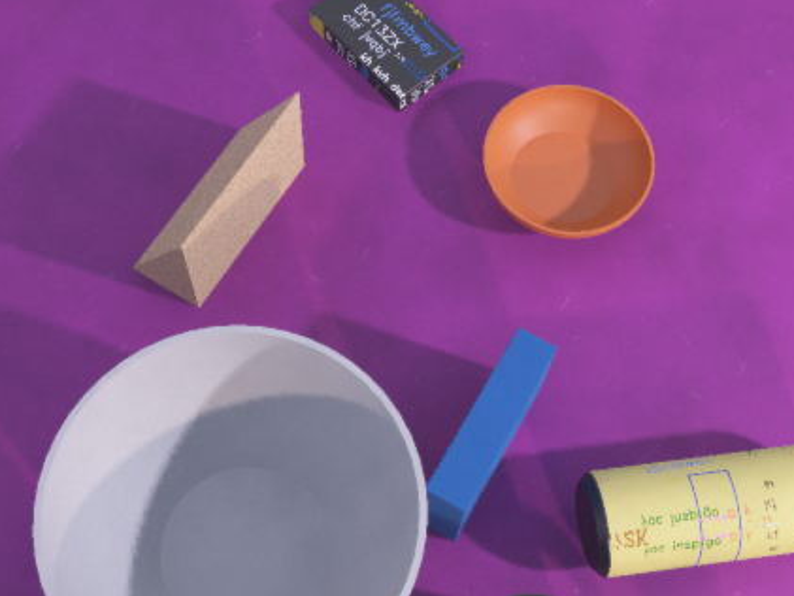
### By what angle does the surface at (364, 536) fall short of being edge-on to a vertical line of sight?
37°

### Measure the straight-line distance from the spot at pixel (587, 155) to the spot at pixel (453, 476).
9.3 inches

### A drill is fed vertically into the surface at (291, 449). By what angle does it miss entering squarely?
49°

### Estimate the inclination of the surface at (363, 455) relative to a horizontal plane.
63°

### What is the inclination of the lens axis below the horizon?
67°

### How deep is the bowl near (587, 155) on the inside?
0.9 inches

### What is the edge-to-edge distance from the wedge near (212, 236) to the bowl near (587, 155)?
4.1 inches

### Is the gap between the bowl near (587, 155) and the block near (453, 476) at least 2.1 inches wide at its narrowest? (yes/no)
yes

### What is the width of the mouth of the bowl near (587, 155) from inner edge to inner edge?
3.7 inches

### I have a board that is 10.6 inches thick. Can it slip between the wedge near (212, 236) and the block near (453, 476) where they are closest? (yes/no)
no

